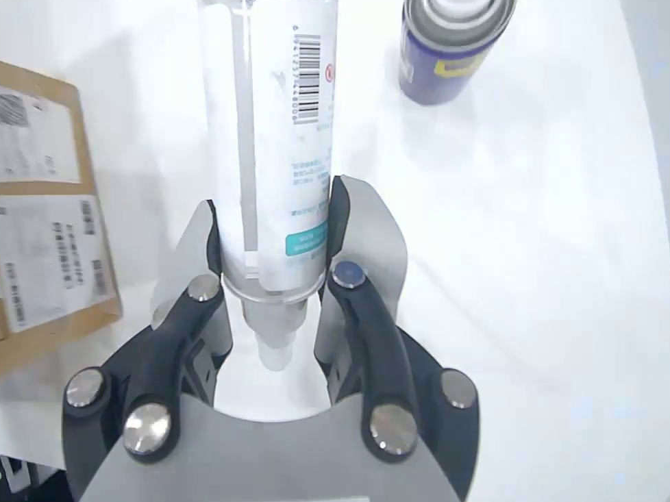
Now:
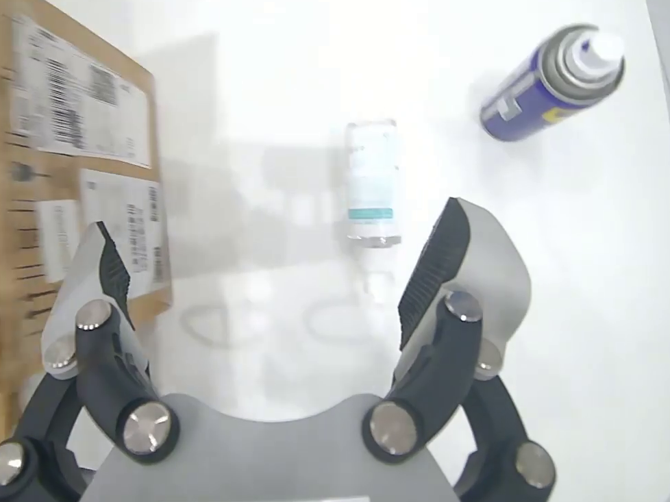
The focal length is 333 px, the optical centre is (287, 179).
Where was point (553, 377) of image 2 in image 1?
[511, 364]
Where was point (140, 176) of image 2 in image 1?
[66, 192]
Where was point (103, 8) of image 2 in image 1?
[27, 27]
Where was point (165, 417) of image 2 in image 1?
on the gripper
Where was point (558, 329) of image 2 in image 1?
[512, 309]
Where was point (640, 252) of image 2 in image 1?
[604, 214]
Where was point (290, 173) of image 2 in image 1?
[213, 169]
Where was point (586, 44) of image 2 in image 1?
out of view
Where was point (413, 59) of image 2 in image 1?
hidden
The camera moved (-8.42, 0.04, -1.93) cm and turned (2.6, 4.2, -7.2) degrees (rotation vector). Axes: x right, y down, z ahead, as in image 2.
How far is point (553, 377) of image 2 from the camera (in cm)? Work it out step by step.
Match in image 1: (511, 364)
Lens distortion: too large to triangulate
Depth by eye ≈ 23.7 cm
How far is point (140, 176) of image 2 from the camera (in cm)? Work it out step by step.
Match in image 1: (66, 192)
Lens distortion: small
Without the rotation = (66, 192) rotated by (-2.6, -4.2, 7.2) degrees = (28, 177)
Disparity in x = 28 − 140 = -112 px
Pixels from centre = 28 − 287 = -259 px
Depth = (focal length × move right − pixels from centre × move ahead) / disparity = (333 × (-8.42) − (-259) × (-1.93)) / (-112) = (-2803.86 − 499.87) / (-112) = -3303.73 / (-112) = 29.5 cm
